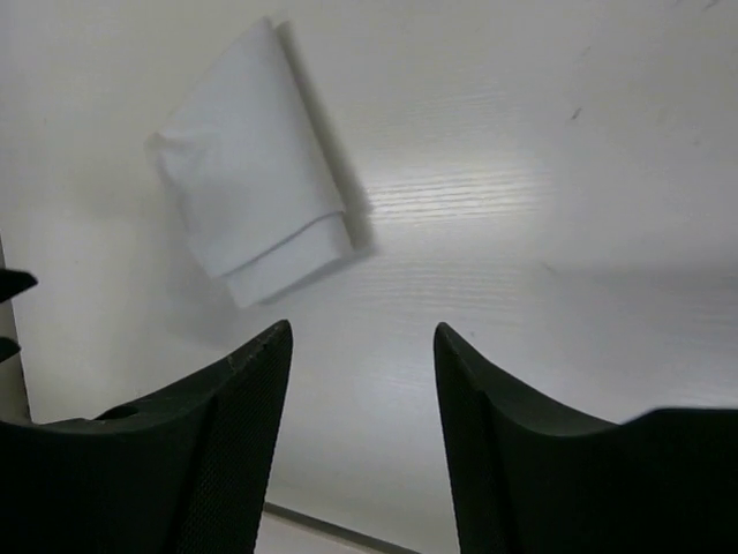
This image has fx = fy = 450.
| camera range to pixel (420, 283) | 34 cm |
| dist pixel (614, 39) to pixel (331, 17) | 20 cm |
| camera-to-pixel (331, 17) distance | 35 cm |
